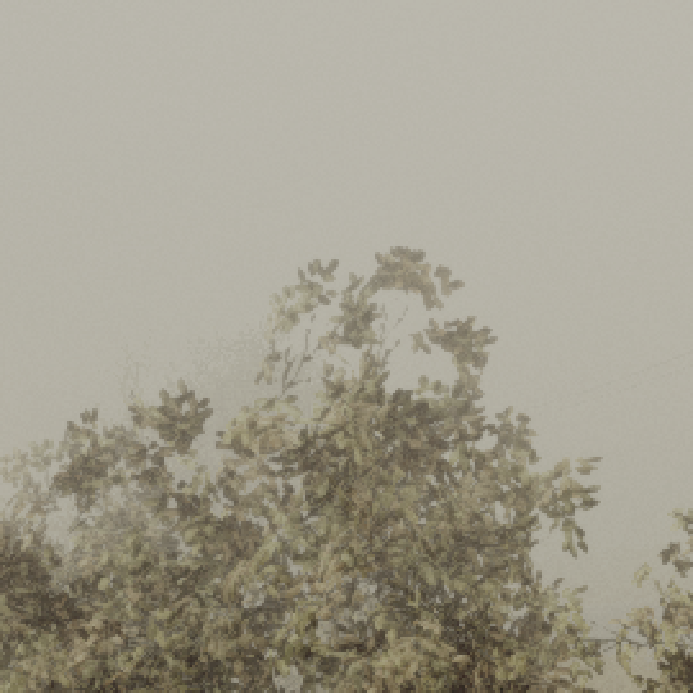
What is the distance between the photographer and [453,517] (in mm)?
7275

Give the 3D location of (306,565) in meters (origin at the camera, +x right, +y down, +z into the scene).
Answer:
(-0.30, 1.87, 6.80)

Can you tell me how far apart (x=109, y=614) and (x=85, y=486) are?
1.25 m

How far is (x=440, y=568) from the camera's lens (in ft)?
23.2

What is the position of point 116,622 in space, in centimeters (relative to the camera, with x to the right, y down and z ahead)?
(-178, 224, 663)

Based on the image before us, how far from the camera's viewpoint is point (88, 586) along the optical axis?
739cm

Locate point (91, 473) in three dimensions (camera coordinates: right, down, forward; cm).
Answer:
(-233, 125, 785)

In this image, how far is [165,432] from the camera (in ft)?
24.0

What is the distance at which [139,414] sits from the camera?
8.07 meters

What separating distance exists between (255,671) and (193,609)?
1365 mm

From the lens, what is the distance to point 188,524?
24.8 ft

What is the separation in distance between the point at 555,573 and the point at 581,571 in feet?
7.36

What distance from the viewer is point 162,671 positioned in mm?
7075

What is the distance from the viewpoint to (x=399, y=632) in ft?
24.6

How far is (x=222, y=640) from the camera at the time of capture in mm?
6899
